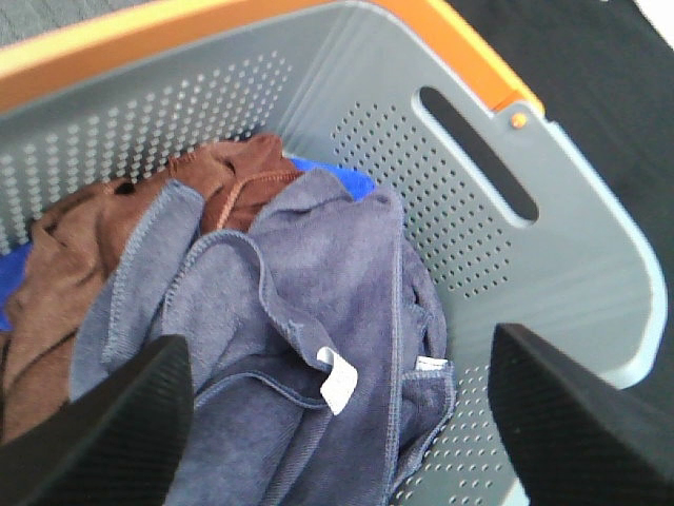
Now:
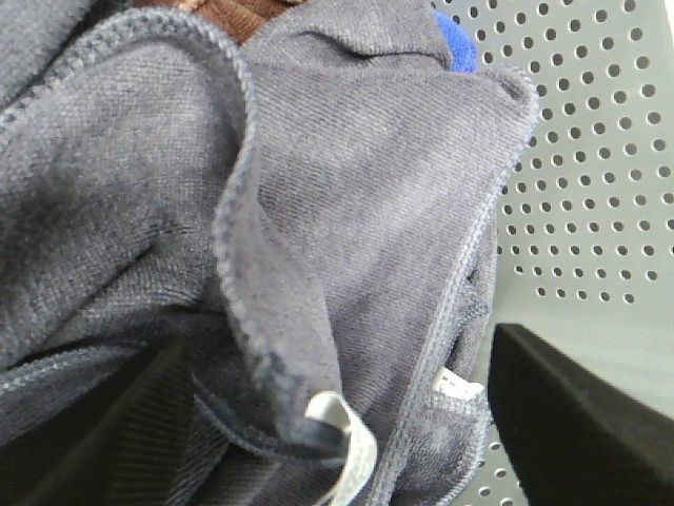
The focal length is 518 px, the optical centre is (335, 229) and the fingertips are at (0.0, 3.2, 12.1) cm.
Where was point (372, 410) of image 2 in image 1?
[377, 387]
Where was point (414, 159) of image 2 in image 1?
[347, 249]
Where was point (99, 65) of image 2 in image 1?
[197, 261]
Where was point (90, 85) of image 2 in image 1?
[197, 270]
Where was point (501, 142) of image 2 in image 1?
[388, 225]
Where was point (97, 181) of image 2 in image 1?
[209, 307]
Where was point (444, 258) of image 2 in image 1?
[386, 292]
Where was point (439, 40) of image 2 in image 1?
[340, 190]
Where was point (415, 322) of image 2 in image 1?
[384, 331]
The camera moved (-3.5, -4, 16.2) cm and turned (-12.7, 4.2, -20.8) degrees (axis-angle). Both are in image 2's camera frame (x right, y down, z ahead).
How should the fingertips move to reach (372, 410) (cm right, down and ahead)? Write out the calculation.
In image 1: (377, 387)
Lens distortion: small
Without the rotation = (377, 387) rotated by (12.7, -4.2, 20.8) degrees = (302, 268)
Shift in y = 268 - 410 = -142 px
Pixels from centre = 268 - 229 = 39 px
Depth = (focal length · move down - pixels from centre · move ahead) / shift = (518 · (-4) - 39 · 16.2) / (-142) = (-2072 - 631.8) / (-142) = -2703.8 / (-142) = 19.0 cm
Right of the camera = (x - centre x) · depth / focal length = (372 - 335) · 19.0 / 518 = 1.4 cm
Down from the camera = (y - centre y) · depth / focal length = (410 - 229) · 19.0 / 518 = 6.6 cm
Offset = (right, down, depth) - fingertips = (1.4, 6.6, 19.0) - (0.0, 3.2, 12.1) = (1.4, 3.4, 6.9) cm
Would the fingertips close on that exact spot? no
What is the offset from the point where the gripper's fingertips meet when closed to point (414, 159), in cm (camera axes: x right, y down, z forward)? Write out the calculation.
In image 1: (347, 249)
Lens distortion: small
Without the rotation = (347, 249) rotated by (12.7, -4.2, 20.8) degrees = (323, 132)
Shift in x = 323 - 414 = -91 px
Pixels from centre = 323 - 335 = -12 px
Depth = (focal length · move right - pixels from centre · move ahead) / shift = (518 · (-3.5) - (-12) · 16.2) / (-91) = (-1813 - (-194.4)) / (-91) = -1618.6 / (-91) = 17.8 cm
Right of the camera = (x - centre x) · depth / focal length = (414 - 335) · 17.8 / 518 = 2.7 cm
Down from the camera = (y - centre y) · depth / focal length = (159 - 229) · 17.8 / 518 = -2.4 cm
Offset = (right, down, depth) - fingertips = (2.7, -2.4, 17.8) - (0.0, 3.2, 12.1) = (2.7, -5.6, 5.7) cm
Would the fingertips close on that exact spot? no
